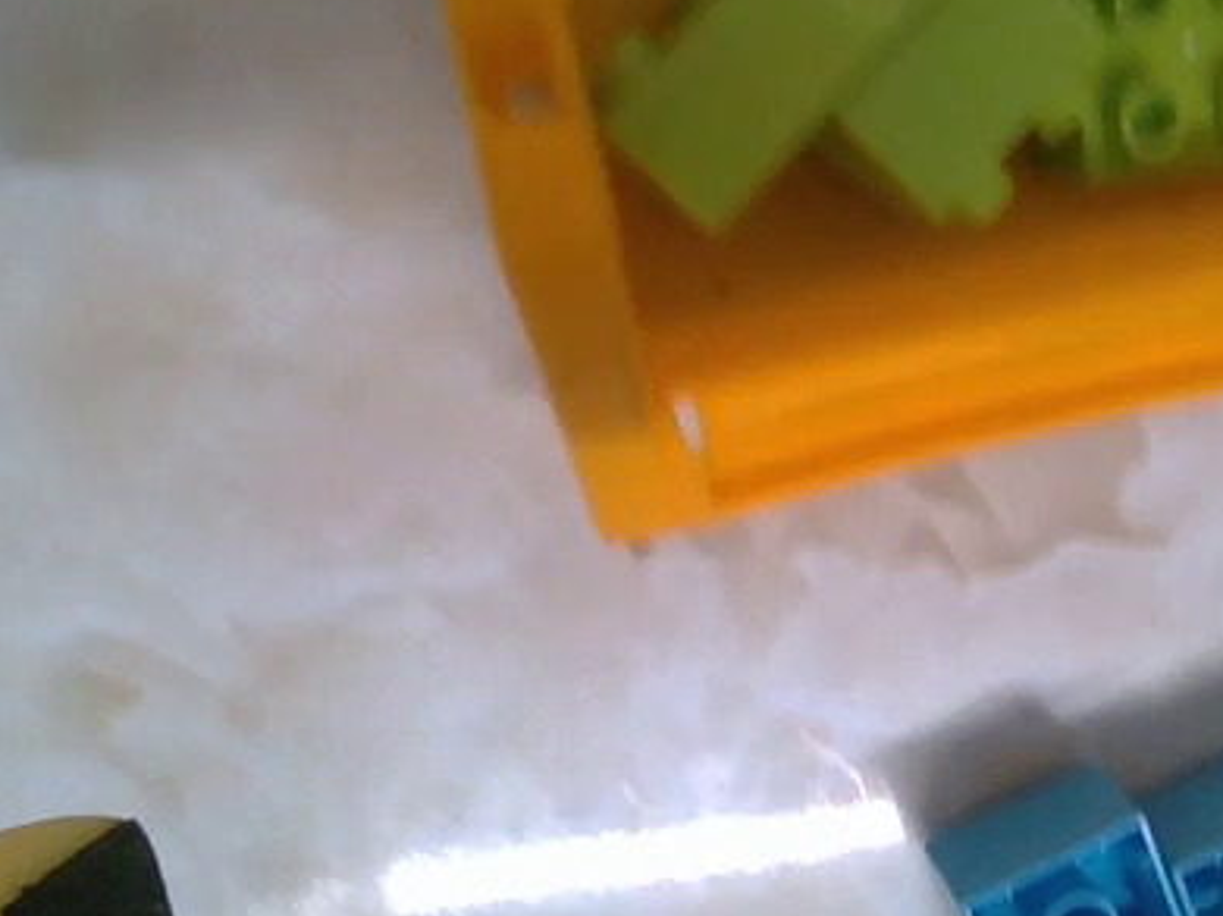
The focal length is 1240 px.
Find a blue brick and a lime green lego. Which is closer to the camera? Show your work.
Blue brick: pixel (1058, 883), depth: about 19.1 cm
Lime green lego: pixel (976, 79), depth: about 15.2 cm
Depths: 15.2 < 19.1
Closer: lime green lego
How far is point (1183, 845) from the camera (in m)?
0.194
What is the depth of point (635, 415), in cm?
13.1
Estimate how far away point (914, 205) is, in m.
0.157
